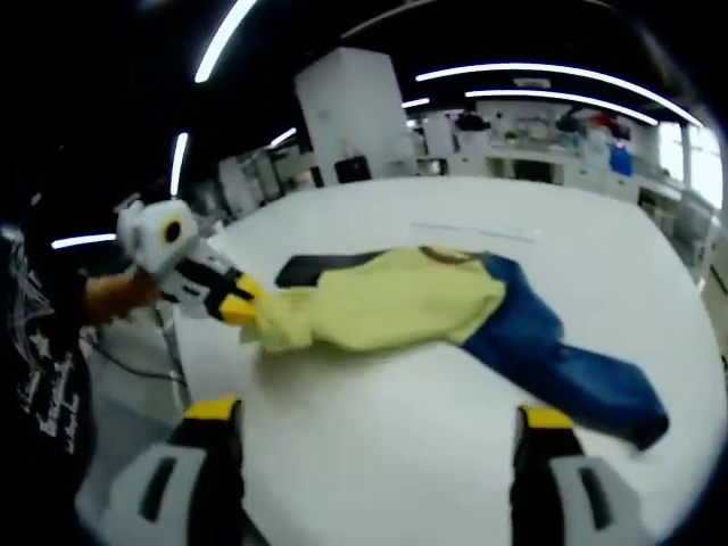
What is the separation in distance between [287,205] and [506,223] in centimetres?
134.0

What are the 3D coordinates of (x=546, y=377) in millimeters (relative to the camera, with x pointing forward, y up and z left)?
(165, -75, -156)

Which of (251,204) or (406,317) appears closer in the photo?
(406,317)

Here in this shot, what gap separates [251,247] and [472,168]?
7.067ft

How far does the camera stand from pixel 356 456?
0.555 ft

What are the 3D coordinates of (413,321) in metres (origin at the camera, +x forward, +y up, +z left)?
(0.282, -0.033, -0.048)

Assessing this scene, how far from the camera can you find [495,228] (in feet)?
1.445

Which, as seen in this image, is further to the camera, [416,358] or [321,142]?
[321,142]

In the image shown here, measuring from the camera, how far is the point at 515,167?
239.2cm

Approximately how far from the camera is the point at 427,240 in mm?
462

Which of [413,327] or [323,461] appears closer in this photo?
[323,461]

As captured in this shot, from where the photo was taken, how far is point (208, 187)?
4.112 m

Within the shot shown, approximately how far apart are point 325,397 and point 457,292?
205 mm

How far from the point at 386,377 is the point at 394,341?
4.3 cm

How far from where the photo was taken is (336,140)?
278.2cm

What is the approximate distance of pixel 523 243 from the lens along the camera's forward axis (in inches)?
14.44

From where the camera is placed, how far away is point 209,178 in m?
4.053

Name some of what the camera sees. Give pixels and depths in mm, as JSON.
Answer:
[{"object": "white table", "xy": [455, 444], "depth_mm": 157}, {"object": "garment", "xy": [432, 313], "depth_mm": 283}]
